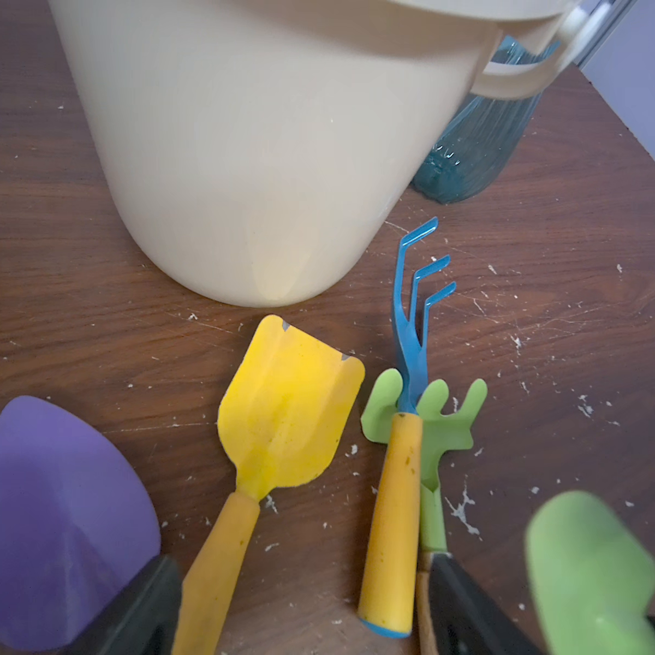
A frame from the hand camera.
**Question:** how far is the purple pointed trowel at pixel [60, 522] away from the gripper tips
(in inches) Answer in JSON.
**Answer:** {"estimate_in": 5.3}

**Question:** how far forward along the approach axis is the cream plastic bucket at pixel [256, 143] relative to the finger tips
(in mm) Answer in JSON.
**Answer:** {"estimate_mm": 83}

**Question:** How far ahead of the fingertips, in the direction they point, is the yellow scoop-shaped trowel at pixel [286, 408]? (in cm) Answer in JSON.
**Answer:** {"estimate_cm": 11.2}

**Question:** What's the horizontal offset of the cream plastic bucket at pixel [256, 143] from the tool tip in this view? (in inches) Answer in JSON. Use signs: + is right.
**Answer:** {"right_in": -0.6}

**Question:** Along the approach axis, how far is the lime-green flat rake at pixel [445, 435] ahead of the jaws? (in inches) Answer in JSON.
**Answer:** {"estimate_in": 4.7}

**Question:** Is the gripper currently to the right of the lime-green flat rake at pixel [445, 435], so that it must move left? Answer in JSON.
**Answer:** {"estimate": false}

